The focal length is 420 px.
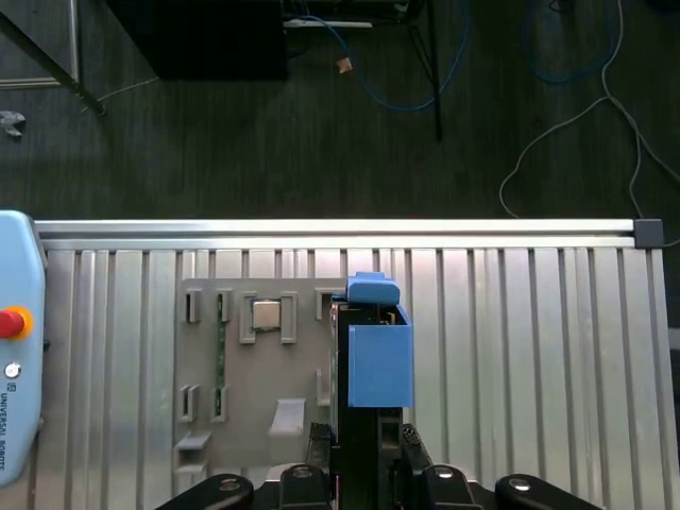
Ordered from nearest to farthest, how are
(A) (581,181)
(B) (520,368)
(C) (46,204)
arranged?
(B) (520,368)
(C) (46,204)
(A) (581,181)

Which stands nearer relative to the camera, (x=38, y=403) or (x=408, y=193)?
(x=38, y=403)

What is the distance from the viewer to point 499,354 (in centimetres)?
51.6

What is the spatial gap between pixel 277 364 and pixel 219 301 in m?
0.100

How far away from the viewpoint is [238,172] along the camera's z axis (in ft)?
4.400

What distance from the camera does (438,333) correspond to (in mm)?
514

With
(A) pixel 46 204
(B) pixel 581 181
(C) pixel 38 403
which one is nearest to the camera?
(C) pixel 38 403

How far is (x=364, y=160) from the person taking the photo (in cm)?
136.8

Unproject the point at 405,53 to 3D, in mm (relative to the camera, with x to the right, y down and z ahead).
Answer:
(219, -695, 1408)

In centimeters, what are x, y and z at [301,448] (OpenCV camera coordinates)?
(-3.3, 16.0, 35.3)

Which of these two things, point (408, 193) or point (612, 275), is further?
point (408, 193)

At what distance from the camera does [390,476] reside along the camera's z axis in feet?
0.423

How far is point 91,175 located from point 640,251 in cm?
142.7

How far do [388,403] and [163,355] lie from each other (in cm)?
43.0

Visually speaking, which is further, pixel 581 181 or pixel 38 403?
pixel 581 181

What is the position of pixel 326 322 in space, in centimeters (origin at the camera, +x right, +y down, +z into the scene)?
(-1.6, 7.4, 49.8)

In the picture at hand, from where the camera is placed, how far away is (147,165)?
132.6 centimetres

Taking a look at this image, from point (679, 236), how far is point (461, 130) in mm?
844

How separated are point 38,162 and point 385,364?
1.557 m

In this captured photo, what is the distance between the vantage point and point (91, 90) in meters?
1.335

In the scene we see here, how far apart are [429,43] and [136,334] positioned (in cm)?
135.4

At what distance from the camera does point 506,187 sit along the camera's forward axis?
139.5 centimetres

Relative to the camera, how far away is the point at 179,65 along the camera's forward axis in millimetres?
1285
